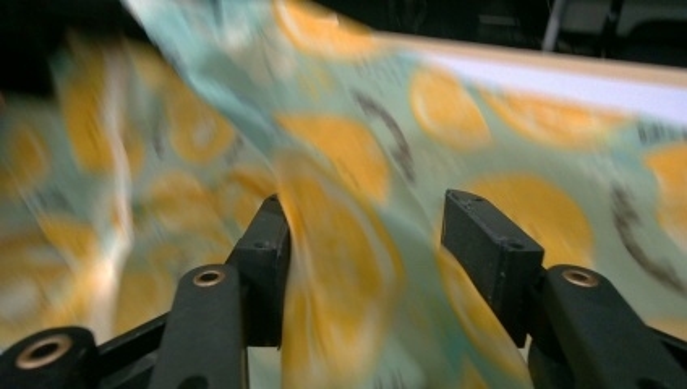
- Which is nearer in depth, the spot at [618, 104] or the spot at [585, 299]?
- the spot at [585, 299]
- How far off is the spot at [501, 294] from whoever took this picture? [centimeters] Spell it out.
- eight centimetres
- Estimate the real-world distance between the spot at [501, 294] and the spot at [543, 23]. [centimeters] Spell it out.
- two hundred one centimetres
- Distance of the spot at [543, 23] from the lens? [centimeters] Spell it out.
- one hundred sixty-six centimetres
- Which is at less depth: the spot at [535, 302] or the spot at [647, 42]?
- the spot at [535, 302]
- Roughly how far is the spot at [260, 242] from the spot at [535, 302] in the actual scene? [centimeters] Spell it out.
- six centimetres
- What's the depth of the spot at [260, 242] in this frame? [centimeters] Spell it out.
- eight centimetres
